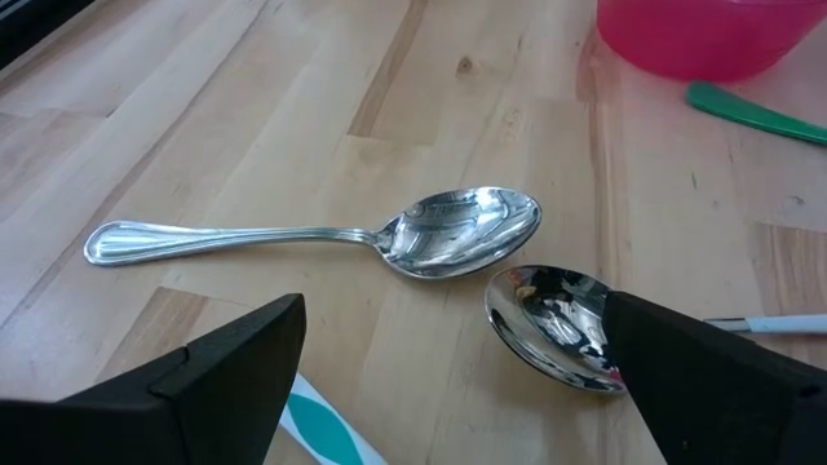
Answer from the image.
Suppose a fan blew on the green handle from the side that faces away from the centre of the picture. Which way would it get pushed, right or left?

left

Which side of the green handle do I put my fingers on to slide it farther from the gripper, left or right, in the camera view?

left

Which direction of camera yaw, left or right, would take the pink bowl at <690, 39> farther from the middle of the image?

left

